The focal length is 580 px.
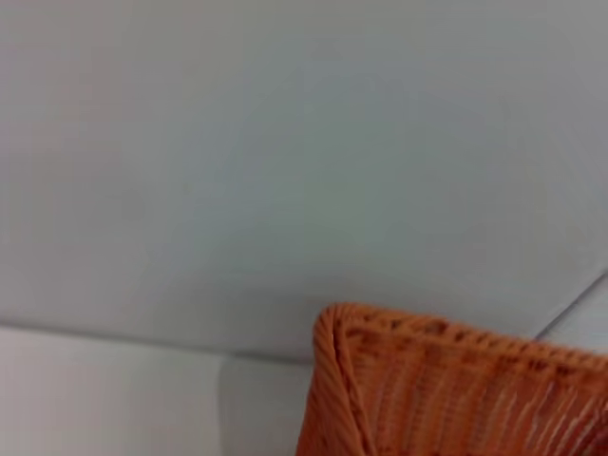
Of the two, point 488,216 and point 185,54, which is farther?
point 488,216

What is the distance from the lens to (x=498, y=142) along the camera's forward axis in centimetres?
30.0

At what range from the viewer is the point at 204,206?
1.013ft

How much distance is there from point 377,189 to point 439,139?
0.139 ft

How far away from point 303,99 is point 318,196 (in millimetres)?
63

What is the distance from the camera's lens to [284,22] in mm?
238

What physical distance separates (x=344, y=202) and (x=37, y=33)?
168mm

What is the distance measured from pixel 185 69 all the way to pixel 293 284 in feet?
0.529

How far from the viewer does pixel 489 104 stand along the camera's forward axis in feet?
0.924

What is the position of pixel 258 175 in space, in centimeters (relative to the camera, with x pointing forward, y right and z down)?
(29.7, -2.0, -2.8)

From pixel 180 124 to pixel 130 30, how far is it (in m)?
0.047

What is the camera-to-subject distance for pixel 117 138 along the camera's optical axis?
0.272 metres

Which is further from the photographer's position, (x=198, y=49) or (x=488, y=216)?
(x=488, y=216)

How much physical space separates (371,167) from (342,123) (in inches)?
1.33

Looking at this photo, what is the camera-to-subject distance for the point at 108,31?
23.5 cm

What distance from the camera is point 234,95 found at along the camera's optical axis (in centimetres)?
26.0

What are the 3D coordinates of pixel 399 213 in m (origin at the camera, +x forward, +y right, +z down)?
(0.331, 0.058, -0.010)

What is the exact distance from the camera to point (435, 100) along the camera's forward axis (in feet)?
0.905

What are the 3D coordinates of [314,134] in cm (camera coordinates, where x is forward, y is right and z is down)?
(28.1, 0.8, -4.7)

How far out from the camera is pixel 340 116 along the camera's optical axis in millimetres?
275
